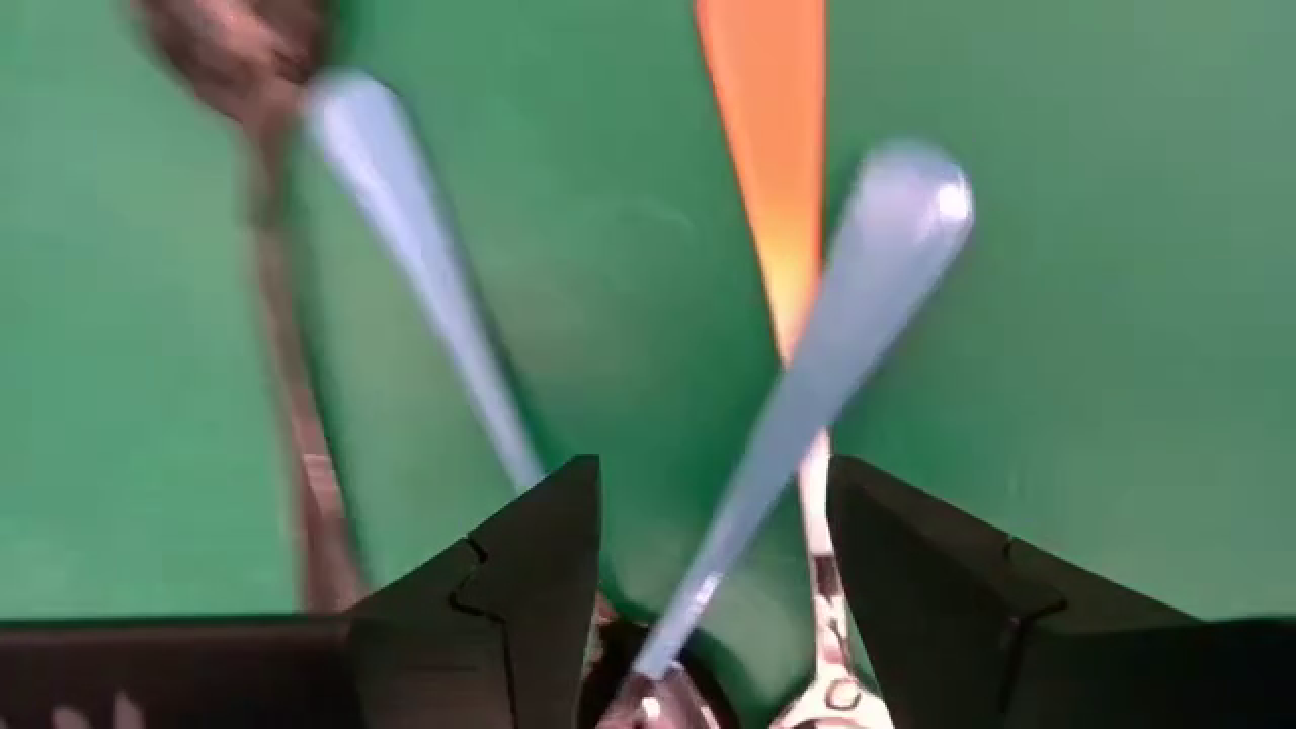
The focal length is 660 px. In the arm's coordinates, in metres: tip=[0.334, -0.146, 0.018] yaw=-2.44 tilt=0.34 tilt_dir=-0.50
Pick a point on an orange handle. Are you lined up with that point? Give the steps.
Orange handle: at (770, 122)
Spot straight below the gripper: (719, 464)
Error right in the picture ≈ 0.010 m
Error up in the picture ≈ 0.064 m
Picture right, in the arm's axes = (cos(yaw), sin(yaw)) = (cos(-2.44), sin(-2.44)) = (-0.764, -0.645)
Picture up, in the arm's axes = (-sin(yaw), cos(yaw)) = (0.645, -0.764)
Move = error right × picture right + error up × picture up = 0.010 × (-0.764, -0.645) + 0.064 × (0.645, -0.764) = (0.034, -0.055) m
New position = tip + move = (0.334, -0.146) + (0.034, -0.055) = (0.368, -0.201) m
Length of the move = √(0.034² + (-0.055)²) = 0.065 m
Lined up (within 0.02 m)? 0.065 ≥ 0.02, so no
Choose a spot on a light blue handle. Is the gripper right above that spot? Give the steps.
Light blue handle: at (813, 385)
Spot straight below the gripper: (719, 464)
Error right in the picture ≈ 0.017 m
Error up in the picture ≈ 0.016 m
Picture right, in the arm's axes = (cos(yaw), sin(yaw)) = (cos(-2.44), sin(-2.44)) = (-0.764, -0.645)
Picture up, in the arm's axes = (-sin(yaw), cos(yaw)) = (0.645, -0.764)
Move = error right × picture right + error up × picture up = 0.017 × (-0.764, -0.645) + 0.016 × (0.645, -0.764) = (-0.003, -0.023) m
New position = tip + move = (0.334, -0.146) + (-0.003, -0.023) = (0.331, -0.169) m
Length of the move = √((-0.003)² + (-0.023)²) = 0.023 m
Lined up (within 0.02 m)? 0.023 ≥ 0.02, so no
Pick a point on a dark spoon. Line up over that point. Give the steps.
Dark spoon: at (274, 241)
Spot straight below the gripper: (719, 464)
Error right in the picture ≈ -0.092 m
Error up in the picture ≈ 0.045 m
Picture right, in the arm's axes = (cos(yaw), sin(yaw)) = (cos(-2.44), sin(-2.44)) = (-0.764, -0.645)
Picture up, in the arm's axes = (-sin(yaw), cos(yaw)) = (0.645, -0.764)
Move = error right × picture right + error up × picture up = -0.092 × (-0.764, -0.645) + 0.045 × (0.645, -0.764) = (0.099, 0.025) m
New position = tip + move = (0.334, -0.146) + (0.099, 0.025) = (0.433, -0.121) m
Length of the move = √(0.099² + 0.025²) = 0.102 m
Lined up before moving (within 0.02 m)? 0.102 ≥ 0.02, so no
